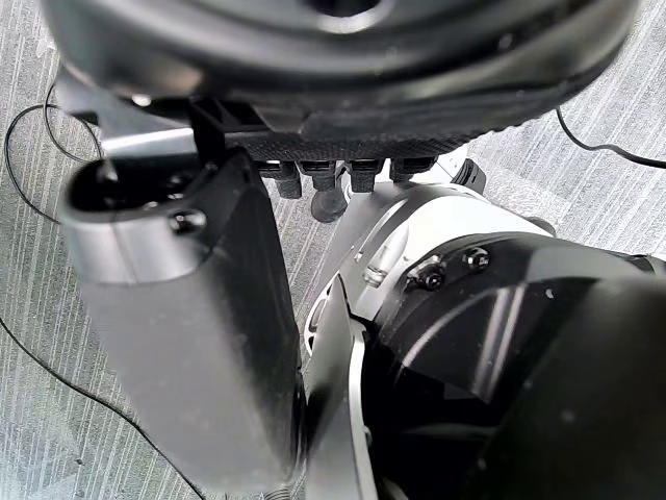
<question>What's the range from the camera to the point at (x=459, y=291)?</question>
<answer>I'd estimate 0.117 metres.</answer>
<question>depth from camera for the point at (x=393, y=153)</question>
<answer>0.103 metres.</answer>
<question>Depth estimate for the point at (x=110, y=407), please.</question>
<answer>Looks like 0.815 metres.</answer>
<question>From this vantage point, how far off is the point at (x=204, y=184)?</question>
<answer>About 0.051 metres from the camera.</answer>
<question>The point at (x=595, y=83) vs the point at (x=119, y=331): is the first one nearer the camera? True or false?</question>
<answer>false</answer>
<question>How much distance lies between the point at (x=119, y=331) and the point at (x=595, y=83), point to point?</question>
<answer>approx 0.758 metres</answer>
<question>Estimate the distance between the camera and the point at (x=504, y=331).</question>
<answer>I'd say 0.107 metres.</answer>
